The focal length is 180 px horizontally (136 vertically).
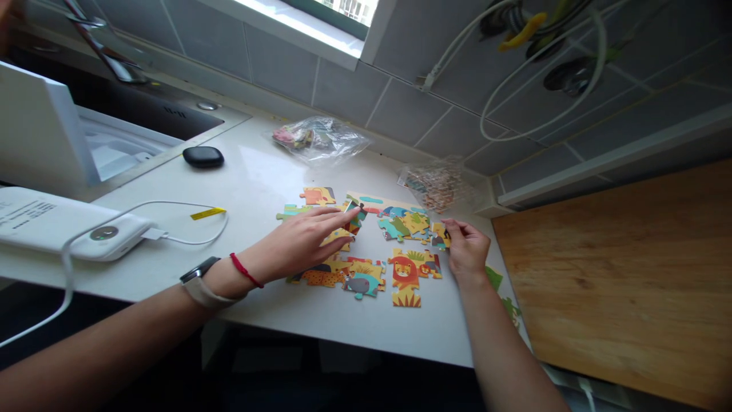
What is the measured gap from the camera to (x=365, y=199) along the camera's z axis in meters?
0.40

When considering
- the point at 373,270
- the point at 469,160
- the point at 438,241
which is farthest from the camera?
the point at 469,160

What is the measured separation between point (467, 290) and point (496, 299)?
0.04 metres

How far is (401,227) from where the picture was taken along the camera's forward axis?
0.38m

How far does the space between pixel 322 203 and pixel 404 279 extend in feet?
0.78

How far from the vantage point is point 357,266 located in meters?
0.29

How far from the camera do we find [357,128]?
1.522 ft

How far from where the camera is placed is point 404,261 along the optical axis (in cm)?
33.1

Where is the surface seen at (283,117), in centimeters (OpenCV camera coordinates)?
(-20.9, -29.5, 48.1)

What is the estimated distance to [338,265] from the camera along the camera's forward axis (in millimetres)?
290

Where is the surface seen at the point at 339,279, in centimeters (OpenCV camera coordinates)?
(-3.4, 16.2, 27.6)

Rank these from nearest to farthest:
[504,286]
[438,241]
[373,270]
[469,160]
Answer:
[373,270], [438,241], [504,286], [469,160]

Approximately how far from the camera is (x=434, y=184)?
17.22 inches

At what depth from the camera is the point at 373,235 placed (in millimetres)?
346

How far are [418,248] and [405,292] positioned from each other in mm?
107

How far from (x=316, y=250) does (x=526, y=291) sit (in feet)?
1.48

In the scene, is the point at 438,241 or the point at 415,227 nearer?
the point at 438,241

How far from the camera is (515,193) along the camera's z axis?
16.93 inches

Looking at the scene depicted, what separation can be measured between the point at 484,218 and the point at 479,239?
237 millimetres

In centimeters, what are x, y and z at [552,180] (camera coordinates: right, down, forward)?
(39.7, -5.6, 36.7)

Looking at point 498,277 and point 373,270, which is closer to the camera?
point 373,270

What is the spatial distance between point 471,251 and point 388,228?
5.90 inches

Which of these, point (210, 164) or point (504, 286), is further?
point (504, 286)
